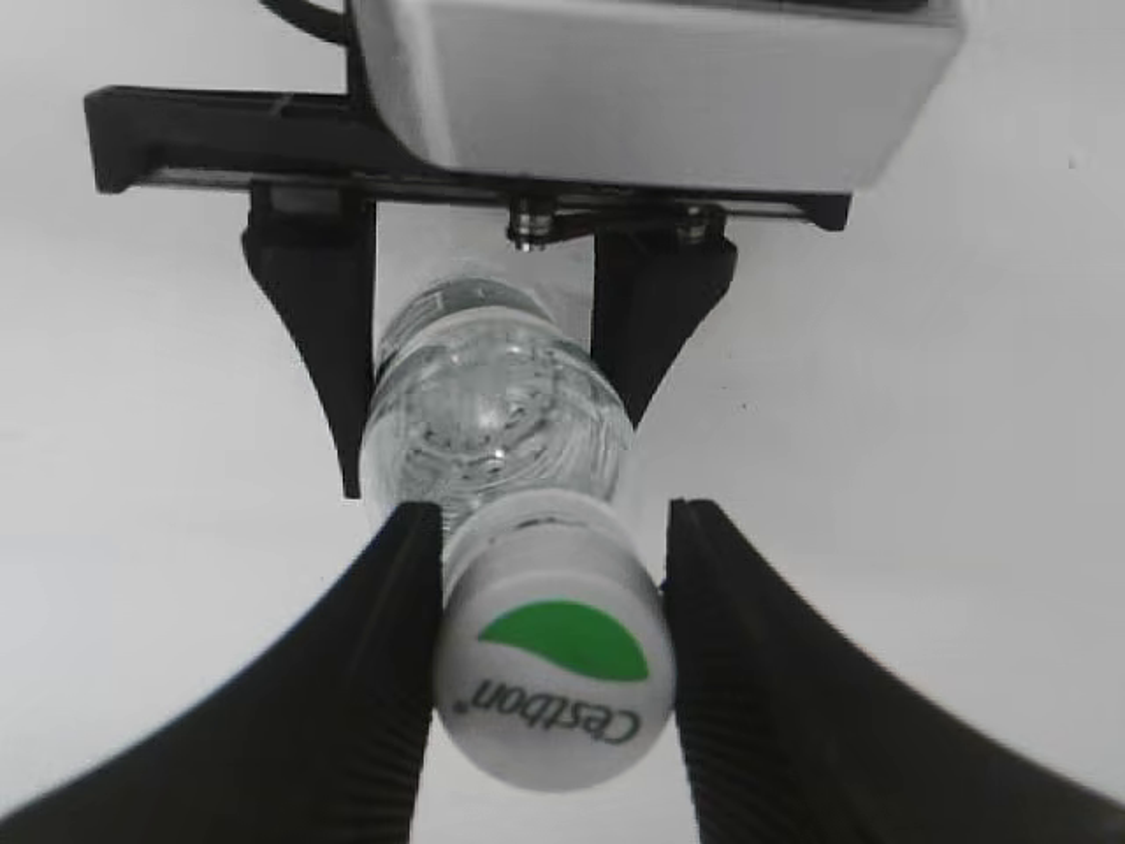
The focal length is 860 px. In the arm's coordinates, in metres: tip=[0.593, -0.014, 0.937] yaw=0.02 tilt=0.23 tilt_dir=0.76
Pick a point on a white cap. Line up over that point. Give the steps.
White cap: at (551, 670)
Going straight down, the gripper lands at: (558, 571)
Gap right in the image: about -0.004 m
Gap up in the image: about -0.003 m
Image right, in the arm's axes = (cos(yaw), sin(yaw)) = (cos(0.02), sin(0.02)) = (1.000, 0.020)
Image up, in the arm's axes = (-sin(yaw), cos(yaw)) = (-0.020, 1.000)
Move = gap right * image right + gap up * image up = -0.004 * (1.000, 0.020) + (-0.003) * (-0.020, 1.000) = (-0.004, -0.003) m
Target = tip + move = (0.593, -0.014) + (-0.004, -0.003) = (0.589, -0.017) m
Length of the move = sqrt((-0.004)^2 + (-0.003)^2) = 0.005 m
Lined up to begin with (within 0.02 m)? 0.005 < 0.02, so yes
